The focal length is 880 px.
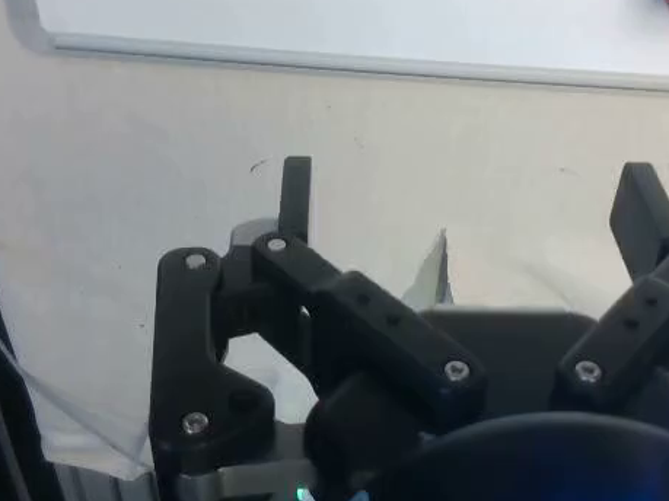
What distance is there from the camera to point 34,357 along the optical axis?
81.6cm

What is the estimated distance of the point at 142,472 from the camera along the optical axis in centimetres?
91.4

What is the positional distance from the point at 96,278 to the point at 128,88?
197 millimetres

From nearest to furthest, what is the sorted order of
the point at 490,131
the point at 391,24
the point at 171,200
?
the point at 391,24, the point at 490,131, the point at 171,200

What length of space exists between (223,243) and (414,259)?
6.05 inches

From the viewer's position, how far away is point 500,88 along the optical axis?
0.599 metres

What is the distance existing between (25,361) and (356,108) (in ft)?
1.356

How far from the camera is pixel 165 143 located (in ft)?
2.107

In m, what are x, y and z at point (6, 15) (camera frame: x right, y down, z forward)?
(-0.206, -0.147, 0.576)

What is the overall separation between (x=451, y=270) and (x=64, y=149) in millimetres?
307

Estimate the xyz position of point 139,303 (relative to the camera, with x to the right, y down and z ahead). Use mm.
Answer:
(-167, 46, 763)

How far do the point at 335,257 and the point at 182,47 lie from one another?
213mm

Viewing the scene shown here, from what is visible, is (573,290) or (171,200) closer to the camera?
(171,200)

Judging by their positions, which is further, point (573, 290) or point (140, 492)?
point (140, 492)

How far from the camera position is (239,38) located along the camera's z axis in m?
0.576

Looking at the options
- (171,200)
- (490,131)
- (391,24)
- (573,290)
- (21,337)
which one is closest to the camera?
(391,24)

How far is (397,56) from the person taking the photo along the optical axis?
0.580 meters

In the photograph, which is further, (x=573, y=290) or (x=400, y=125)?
(x=573, y=290)

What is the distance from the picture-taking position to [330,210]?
2.235ft

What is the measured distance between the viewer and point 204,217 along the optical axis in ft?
2.270

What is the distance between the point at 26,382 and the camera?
0.837 metres

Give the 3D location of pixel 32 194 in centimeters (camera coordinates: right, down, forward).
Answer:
(-22.7, -4.2, 68.1)

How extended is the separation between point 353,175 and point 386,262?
94 mm
